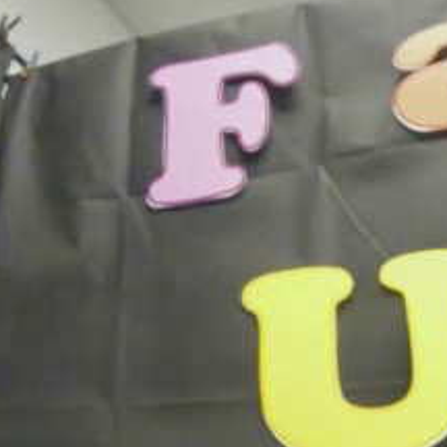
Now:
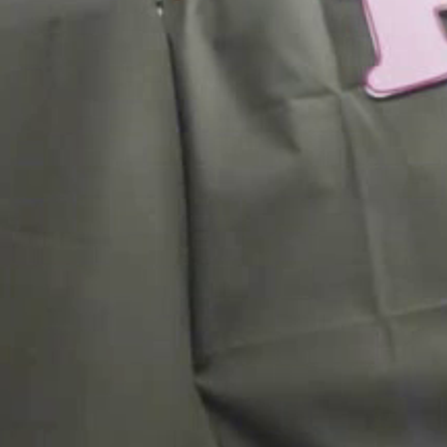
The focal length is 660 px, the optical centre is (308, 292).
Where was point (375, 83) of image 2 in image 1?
[154, 195]
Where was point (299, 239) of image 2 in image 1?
[60, 326]
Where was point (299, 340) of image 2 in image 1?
[44, 413]
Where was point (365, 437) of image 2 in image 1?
out of view
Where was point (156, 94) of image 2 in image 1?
out of view
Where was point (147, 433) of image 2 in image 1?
out of view
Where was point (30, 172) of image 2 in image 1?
out of view
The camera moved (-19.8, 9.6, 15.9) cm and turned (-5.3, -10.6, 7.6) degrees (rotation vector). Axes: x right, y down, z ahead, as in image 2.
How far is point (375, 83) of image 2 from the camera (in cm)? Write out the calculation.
In image 1: (154, 195)
Lens distortion: too large to triangulate
Estimated depth: about 101.5 cm
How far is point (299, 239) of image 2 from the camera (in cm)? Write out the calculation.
In image 1: (60, 326)
Lens distortion: too large to triangulate
Estimated depth: about 97.3 cm
